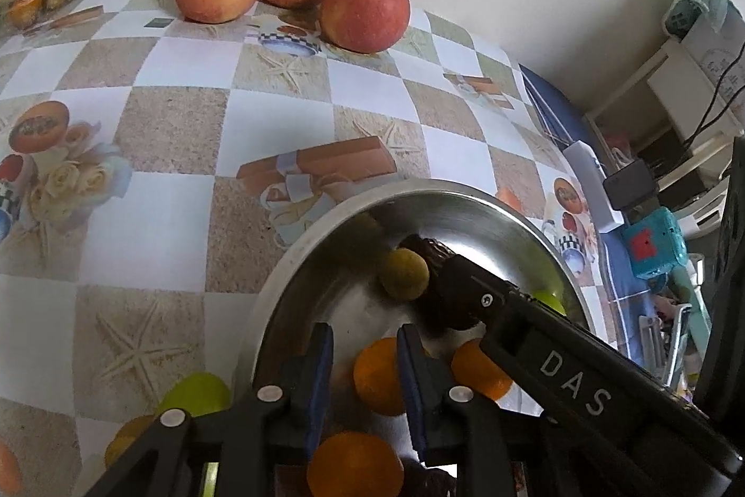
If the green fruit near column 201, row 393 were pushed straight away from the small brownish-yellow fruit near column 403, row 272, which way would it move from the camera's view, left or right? Left.
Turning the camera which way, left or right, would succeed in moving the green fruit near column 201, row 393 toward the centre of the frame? Left.
